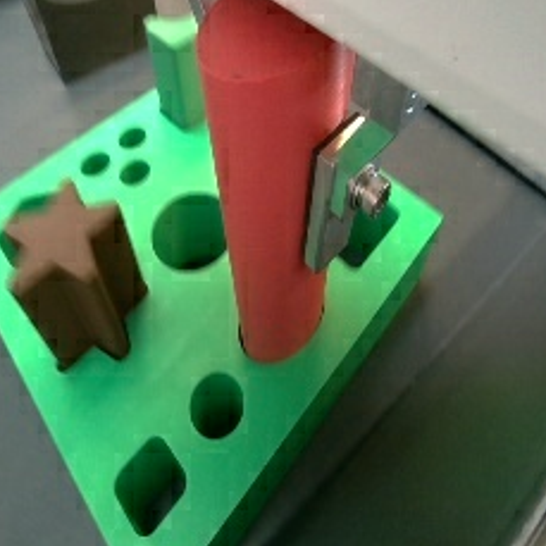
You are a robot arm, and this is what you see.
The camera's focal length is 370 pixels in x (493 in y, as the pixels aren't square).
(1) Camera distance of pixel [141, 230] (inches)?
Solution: 9.3 inches
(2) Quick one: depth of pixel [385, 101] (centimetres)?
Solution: 10.4 centimetres
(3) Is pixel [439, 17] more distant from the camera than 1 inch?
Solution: yep
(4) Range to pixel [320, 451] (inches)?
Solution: 8.6 inches
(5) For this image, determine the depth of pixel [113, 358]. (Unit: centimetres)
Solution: 19.1 centimetres
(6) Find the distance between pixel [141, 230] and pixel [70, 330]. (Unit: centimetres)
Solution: 7.2 centimetres
